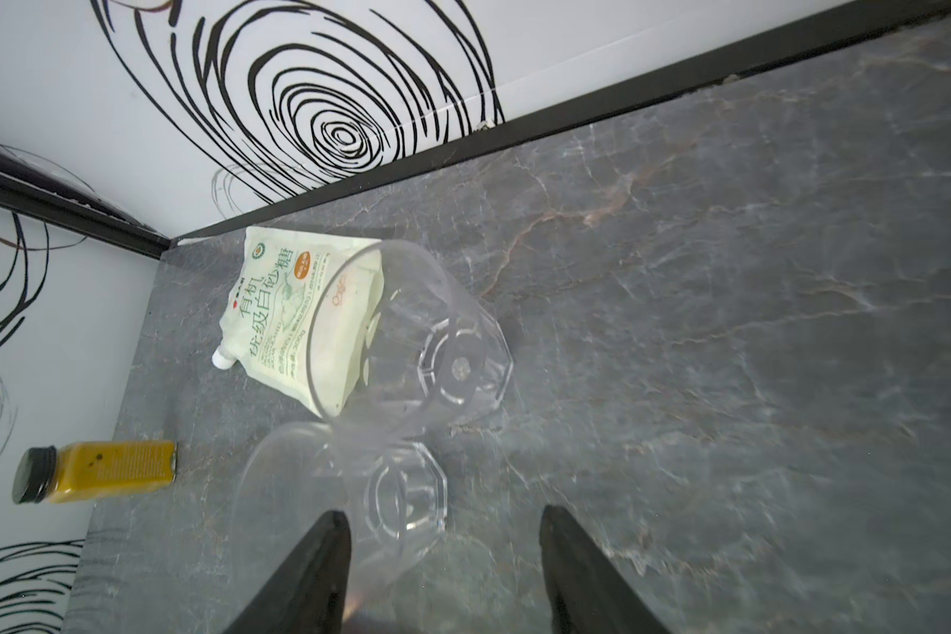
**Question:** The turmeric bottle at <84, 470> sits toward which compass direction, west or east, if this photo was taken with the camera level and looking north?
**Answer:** west

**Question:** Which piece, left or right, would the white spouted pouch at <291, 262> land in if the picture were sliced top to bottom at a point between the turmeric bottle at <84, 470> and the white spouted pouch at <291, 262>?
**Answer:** right

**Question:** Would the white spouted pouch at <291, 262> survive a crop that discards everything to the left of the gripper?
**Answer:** no

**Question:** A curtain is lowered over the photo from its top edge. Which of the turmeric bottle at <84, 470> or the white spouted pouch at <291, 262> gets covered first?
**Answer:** the white spouted pouch

